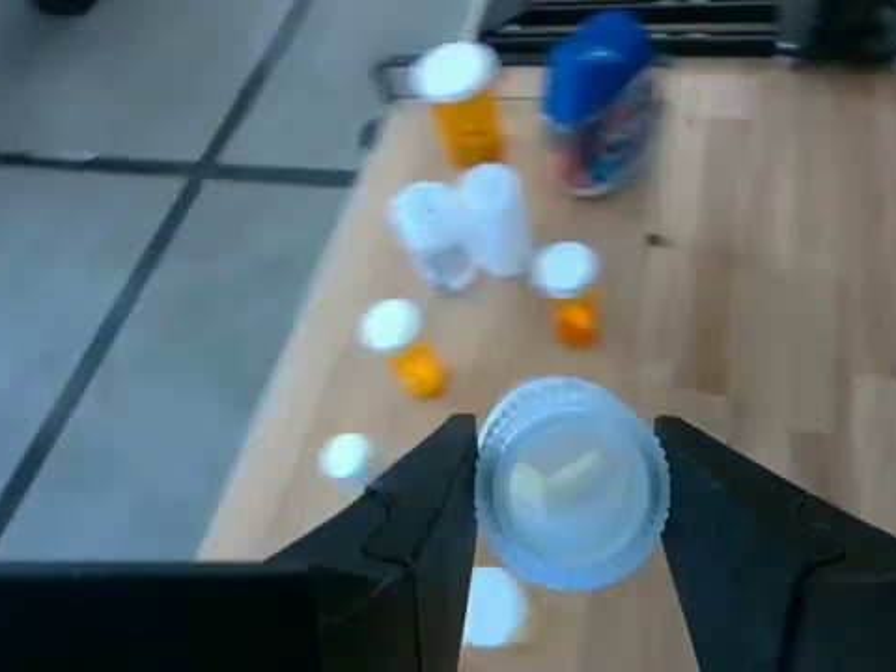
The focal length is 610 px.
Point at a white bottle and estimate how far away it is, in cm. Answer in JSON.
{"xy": [568, 484], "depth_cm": 9.2}
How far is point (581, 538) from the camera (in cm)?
9.0
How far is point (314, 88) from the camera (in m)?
2.144
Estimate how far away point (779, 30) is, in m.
0.597
